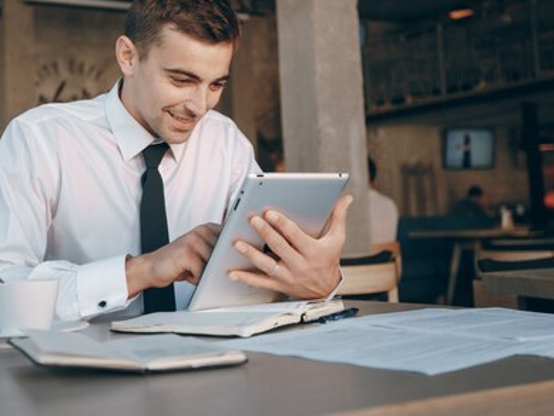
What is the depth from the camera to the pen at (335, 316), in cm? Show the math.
Edge pixels: (316, 321), (358, 311)
True size across the view: about 7.1 cm
Apparent size = sqrt((358 - 316)^2 + (321 - 311)^2) = 43 px
Focal length: about 820 px
Depth = focal length * true size / apparent size = 820 * 7.1 / 43 = 135.4 cm
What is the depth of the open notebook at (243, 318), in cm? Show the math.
Edge pixels: (110, 330), (345, 309)
True size across the view: about 36.0 cm
Apparent size = sqrt((345 - 110)^2 + (330 - 309)^2) = 236 px
Depth = focal length * true size / apparent size = 820 * 36.0 / 236 = 125.1 cm
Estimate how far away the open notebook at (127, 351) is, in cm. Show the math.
Edge pixels: (11, 345), (247, 357)
True size across the view: about 26.5 cm
Apparent size = sqrt((247 - 11)^2 + (357 - 345)^2) = 236 px
Depth = focal length * true size / apparent size = 820 * 26.5 / 236 = 92.1 cm
